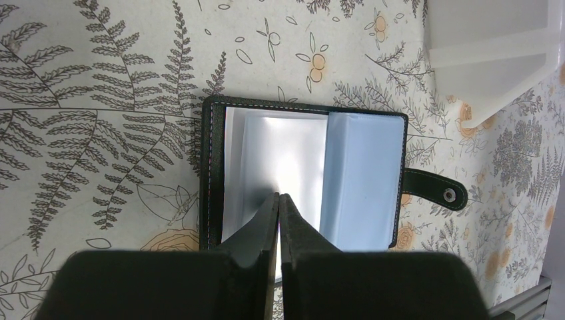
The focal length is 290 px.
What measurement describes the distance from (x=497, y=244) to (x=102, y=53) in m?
0.460

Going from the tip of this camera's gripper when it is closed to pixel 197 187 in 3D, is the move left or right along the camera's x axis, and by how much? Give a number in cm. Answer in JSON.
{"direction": "left", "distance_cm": 3.9}

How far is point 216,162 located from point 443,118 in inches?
8.30

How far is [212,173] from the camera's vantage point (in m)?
0.136

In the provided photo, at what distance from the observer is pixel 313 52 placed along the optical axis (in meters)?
0.164

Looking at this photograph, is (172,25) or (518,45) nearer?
(172,25)

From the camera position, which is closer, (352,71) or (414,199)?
(352,71)

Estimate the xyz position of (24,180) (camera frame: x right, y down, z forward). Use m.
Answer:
(-0.093, 0.006, 0.102)

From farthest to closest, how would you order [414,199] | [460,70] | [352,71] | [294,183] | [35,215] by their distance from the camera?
1. [414,199]
2. [460,70]
3. [352,71]
4. [294,183]
5. [35,215]

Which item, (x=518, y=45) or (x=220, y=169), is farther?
(x=518, y=45)

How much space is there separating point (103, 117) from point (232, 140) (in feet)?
0.176

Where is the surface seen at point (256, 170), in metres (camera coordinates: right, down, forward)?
(-0.014, 0.004, 0.148)

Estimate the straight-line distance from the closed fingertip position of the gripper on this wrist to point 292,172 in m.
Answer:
0.019

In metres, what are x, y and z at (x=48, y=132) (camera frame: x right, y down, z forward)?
(-0.086, -0.011, 0.104)

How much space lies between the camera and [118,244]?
12.2 cm

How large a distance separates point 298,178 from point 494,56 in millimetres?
155

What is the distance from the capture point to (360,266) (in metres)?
0.033

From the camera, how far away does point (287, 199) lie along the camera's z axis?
133 millimetres

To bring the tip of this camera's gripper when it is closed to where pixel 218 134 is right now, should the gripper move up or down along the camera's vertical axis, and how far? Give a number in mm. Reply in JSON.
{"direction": "up", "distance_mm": 32}

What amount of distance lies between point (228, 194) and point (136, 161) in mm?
44

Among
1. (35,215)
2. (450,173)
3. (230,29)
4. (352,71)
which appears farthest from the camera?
(450,173)

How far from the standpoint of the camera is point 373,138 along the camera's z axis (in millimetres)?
184

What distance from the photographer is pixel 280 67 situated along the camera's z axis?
15.3cm

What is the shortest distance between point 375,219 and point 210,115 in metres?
0.133

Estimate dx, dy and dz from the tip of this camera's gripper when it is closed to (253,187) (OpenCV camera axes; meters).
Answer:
(-0.014, -0.006, 0.000)

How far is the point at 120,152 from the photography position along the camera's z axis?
11.7 cm

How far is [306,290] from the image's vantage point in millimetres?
32
